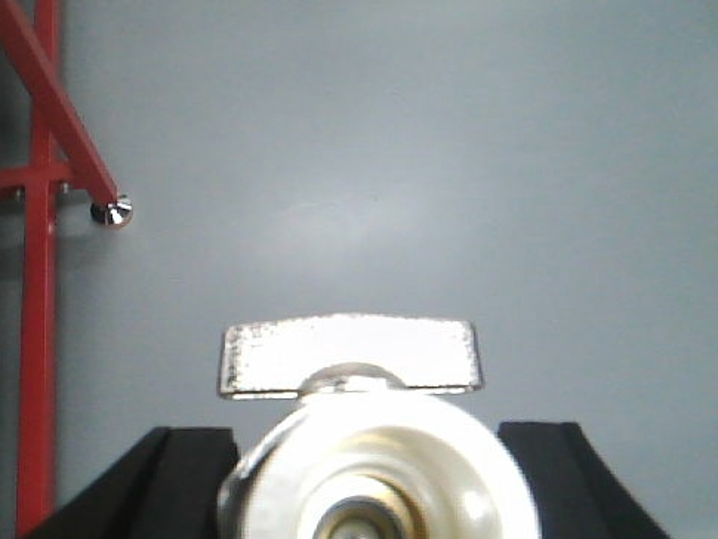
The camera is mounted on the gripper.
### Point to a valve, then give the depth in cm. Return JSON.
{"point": [385, 520], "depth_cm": 19}

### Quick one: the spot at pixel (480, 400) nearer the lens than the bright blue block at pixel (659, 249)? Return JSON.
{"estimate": null}

